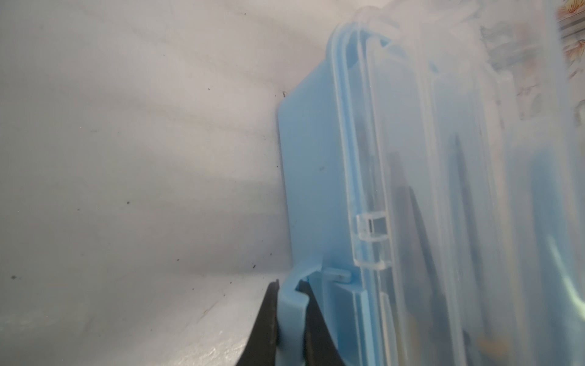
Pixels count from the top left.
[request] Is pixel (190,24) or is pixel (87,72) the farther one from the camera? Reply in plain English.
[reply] The more distant is pixel (190,24).
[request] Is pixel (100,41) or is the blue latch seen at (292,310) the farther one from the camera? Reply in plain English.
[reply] The more distant is pixel (100,41).
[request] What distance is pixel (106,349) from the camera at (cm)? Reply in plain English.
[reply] I'd estimate 9.6 centimetres.
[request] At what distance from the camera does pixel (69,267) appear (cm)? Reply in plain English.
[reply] Maybe 9.1 centimetres.
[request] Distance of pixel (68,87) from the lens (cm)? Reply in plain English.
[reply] The depth is 9.6 centimetres.
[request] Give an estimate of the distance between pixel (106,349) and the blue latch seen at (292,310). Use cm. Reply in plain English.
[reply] 9.6 centimetres or so.
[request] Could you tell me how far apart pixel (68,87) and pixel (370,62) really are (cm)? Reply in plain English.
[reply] That's roughly 13.7 centimetres.
